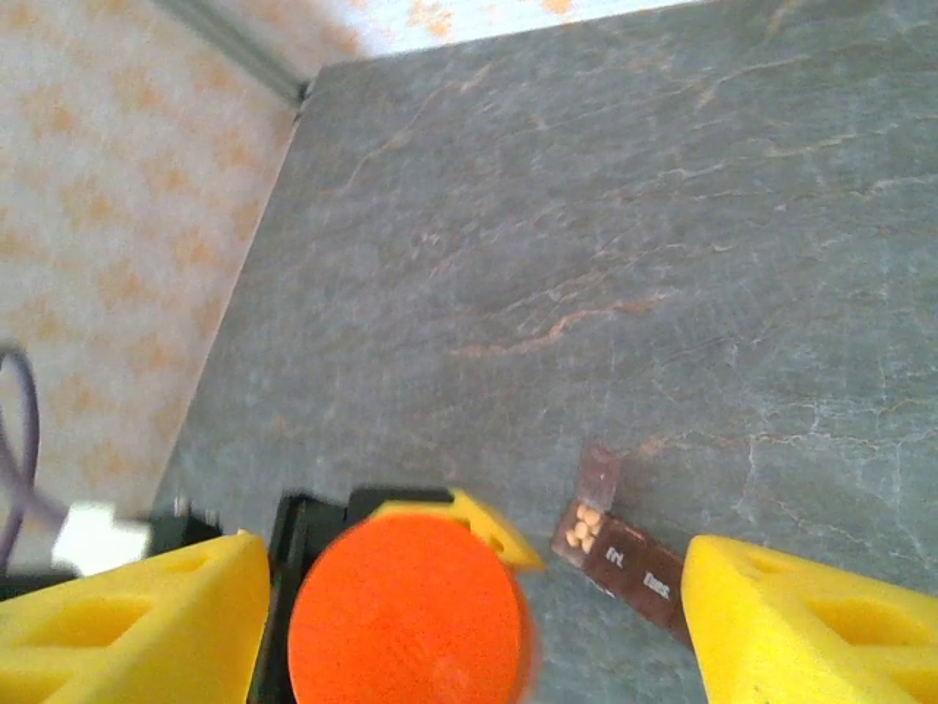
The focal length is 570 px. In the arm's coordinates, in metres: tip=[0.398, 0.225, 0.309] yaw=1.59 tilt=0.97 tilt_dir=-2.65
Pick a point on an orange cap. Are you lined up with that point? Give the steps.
Orange cap: at (412, 615)
Where the gripper would land, going straight down: (766, 566)
Error right in the image ≈ -0.027 m
Error up in the image ≈ -0.009 m
Image right, in the arm's axes = (cos(yaw), sin(yaw)) = (cos(1.59), sin(1.59)) = (-0.019, 1.000)
Image up, in the arm's axes = (-sin(yaw), cos(yaw)) = (-1.000, -0.019)
Move = error right × image right + error up × image up = -0.027 × (-0.019, 1.000) + (-0.009) × (-1.000, -0.019) = (0.010, -0.027) m
Goal = tip + move = (0.398, 0.225) + (0.010, -0.027) = (0.408, 0.198) m
Distance to move = √(0.010² + (-0.027)²) = 0.029 m
Lined up (within 0.02 m)? 0.029 ≥ 0.02, so no
